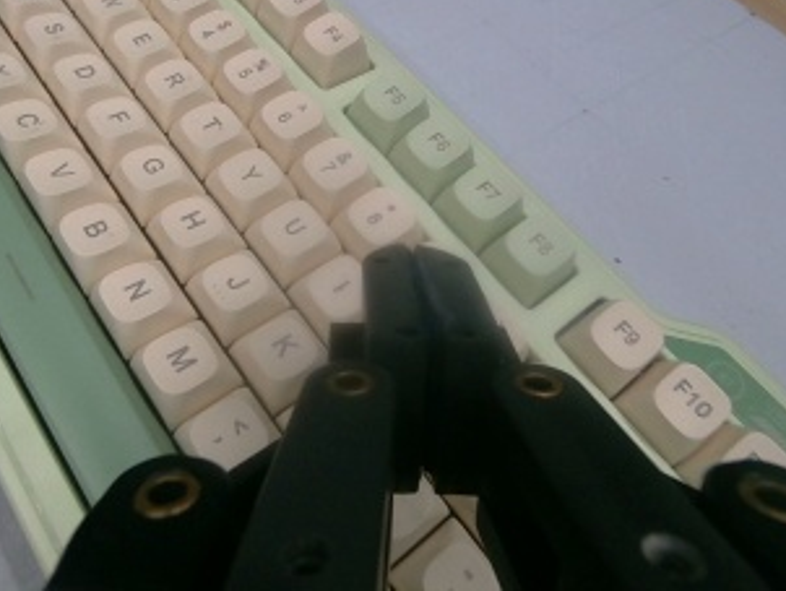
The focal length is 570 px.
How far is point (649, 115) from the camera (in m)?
0.234
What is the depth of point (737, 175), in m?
0.225
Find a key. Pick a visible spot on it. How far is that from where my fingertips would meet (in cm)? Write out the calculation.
Where the fingertips would meet: pixel (407, 322), depth: about 11.2 cm
Key: pixel (277, 352), depth: about 11.9 cm
Forward = object depth - fingertip depth = 11.9 - 11.2 = 0.7 cm
Right of the fingertips: about -2.7 cm
Down from the fingertips: about 0.7 cm
Distance = sqrt(forward^2 + right^2 + down^2) = sqrt(0.7^2 + (-2.7)^2 + 0.7^2) = 2.9 cm
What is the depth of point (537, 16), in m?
0.256
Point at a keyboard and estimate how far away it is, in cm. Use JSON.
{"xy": [144, 141], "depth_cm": 14.2}
